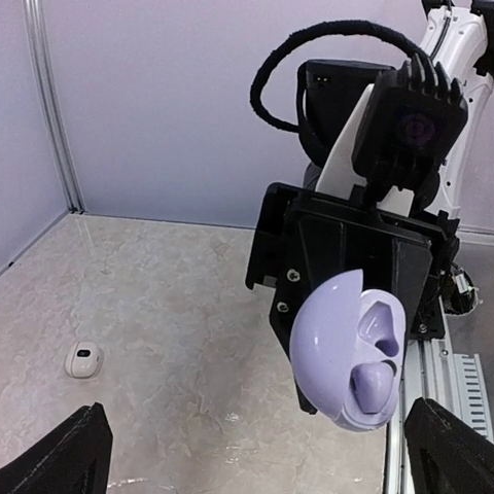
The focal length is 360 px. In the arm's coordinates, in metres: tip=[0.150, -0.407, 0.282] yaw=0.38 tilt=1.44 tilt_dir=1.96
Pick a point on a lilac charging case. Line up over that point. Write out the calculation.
Lilac charging case: at (348, 328)
Where the gripper would land: below the image
Error right in the image: about 0.027 m
Error up in the image: about 0.018 m
Image right, in the arm's axes = (cos(yaw), sin(yaw)) = (cos(0.38), sin(0.38)) = (0.929, 0.371)
Image up, in the arm's axes = (-sin(yaw), cos(yaw)) = (-0.371, 0.929)
Move = error right * image right + error up * image up = 0.027 * (0.929, 0.371) + 0.018 * (-0.371, 0.929) = (0.018, 0.027) m
Target = tip + move = (0.150, -0.407) + (0.018, 0.027) = (0.168, -0.380) m
Length of the move = sqrt(0.018^2 + 0.027^2) = 0.032 m
Already lined up (within 0.02 m)? 0.032 >= 0.02, so no
